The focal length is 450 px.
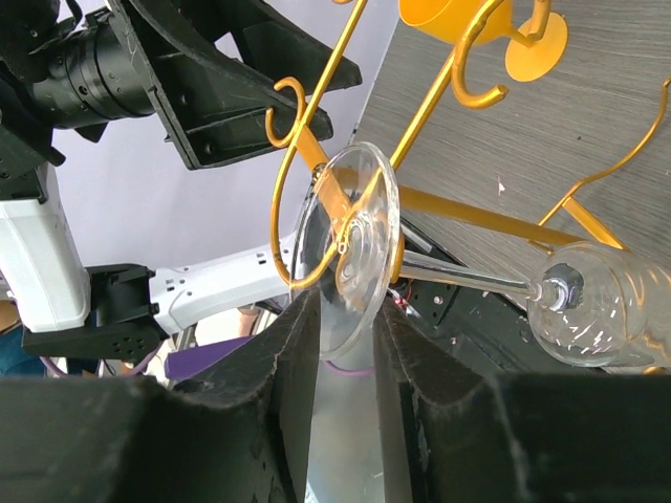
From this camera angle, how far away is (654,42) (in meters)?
0.390

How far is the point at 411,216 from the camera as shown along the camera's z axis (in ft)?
2.060

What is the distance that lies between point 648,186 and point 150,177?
65.7 cm

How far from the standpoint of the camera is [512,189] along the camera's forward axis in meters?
0.498

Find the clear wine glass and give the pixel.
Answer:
(628, 310)

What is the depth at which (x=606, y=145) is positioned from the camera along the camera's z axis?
0.416 meters

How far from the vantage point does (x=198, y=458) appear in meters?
0.048

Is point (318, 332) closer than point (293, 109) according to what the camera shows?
Yes

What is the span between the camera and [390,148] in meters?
0.682

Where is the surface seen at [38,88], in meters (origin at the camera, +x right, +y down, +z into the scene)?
(-0.187, -0.103, 0.290)

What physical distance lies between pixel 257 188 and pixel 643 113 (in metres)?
0.587

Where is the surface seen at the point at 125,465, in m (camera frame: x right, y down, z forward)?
(-0.015, 0.015, 0.033)

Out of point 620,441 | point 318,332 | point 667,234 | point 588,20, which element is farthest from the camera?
point 588,20

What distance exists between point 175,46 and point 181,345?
0.789 metres

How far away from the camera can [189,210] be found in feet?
2.531

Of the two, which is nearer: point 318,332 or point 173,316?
point 318,332

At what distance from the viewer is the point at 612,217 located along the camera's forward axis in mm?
404

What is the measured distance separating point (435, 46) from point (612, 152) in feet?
1.020
